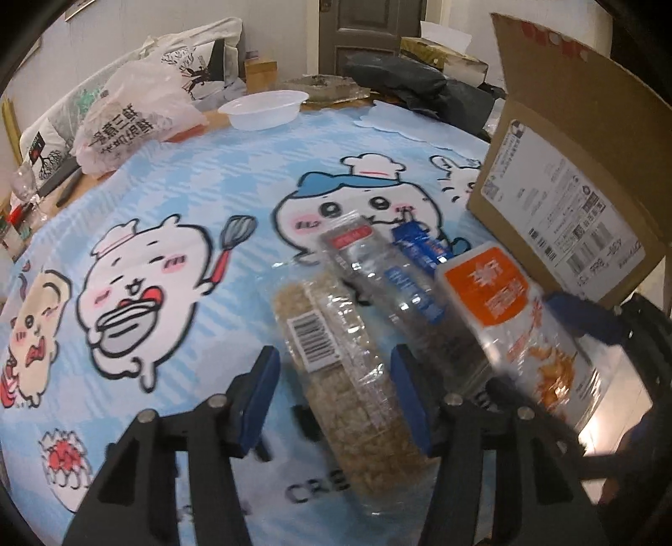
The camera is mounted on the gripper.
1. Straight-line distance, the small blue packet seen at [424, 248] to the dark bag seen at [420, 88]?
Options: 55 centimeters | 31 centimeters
31 centimeters
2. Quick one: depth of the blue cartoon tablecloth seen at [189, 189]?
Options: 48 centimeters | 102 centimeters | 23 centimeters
23 centimeters
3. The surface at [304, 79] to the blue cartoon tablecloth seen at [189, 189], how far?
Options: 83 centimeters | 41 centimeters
41 centimeters
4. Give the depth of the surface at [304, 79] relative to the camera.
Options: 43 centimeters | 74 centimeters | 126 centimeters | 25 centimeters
43 centimeters
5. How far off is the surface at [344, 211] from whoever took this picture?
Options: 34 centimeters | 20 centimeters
20 centimeters
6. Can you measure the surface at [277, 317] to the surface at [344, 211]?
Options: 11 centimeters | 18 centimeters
11 centimeters
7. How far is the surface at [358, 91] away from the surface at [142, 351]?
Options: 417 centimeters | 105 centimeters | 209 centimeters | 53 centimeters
53 centimeters
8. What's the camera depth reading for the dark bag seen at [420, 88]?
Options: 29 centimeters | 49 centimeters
29 centimeters
